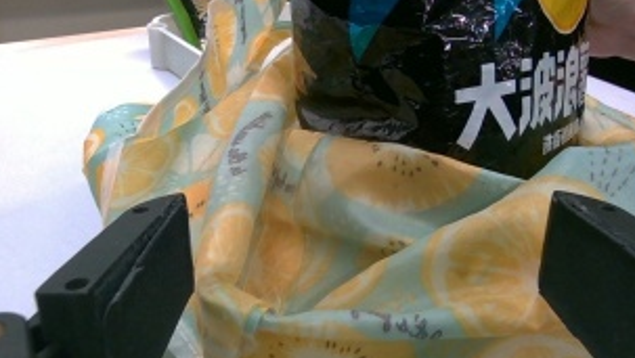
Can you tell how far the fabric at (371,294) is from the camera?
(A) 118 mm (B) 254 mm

A

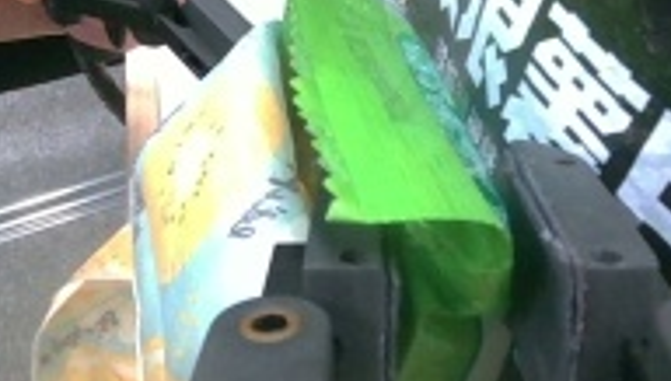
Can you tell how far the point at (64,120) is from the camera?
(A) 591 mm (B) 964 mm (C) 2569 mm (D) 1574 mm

D

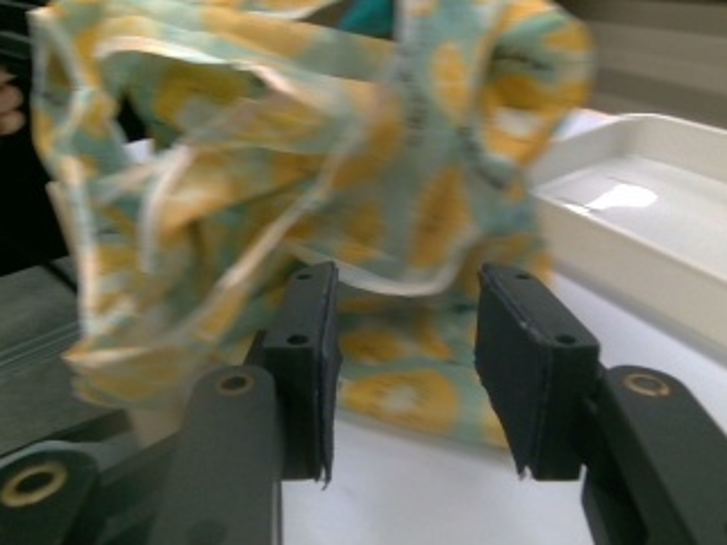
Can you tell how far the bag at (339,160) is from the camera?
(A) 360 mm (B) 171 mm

B

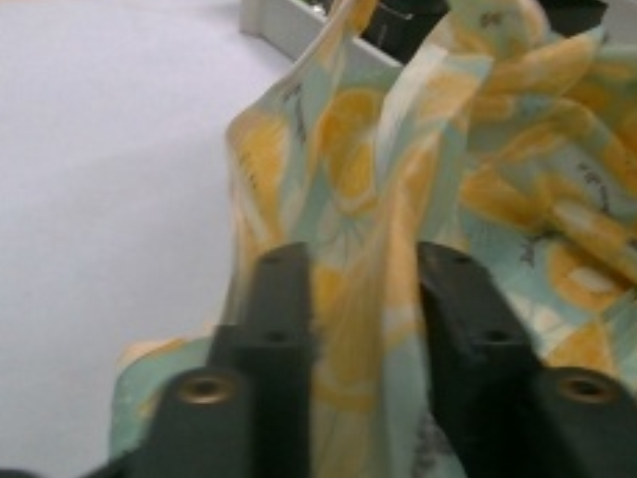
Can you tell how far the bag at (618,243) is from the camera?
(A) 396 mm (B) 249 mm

B

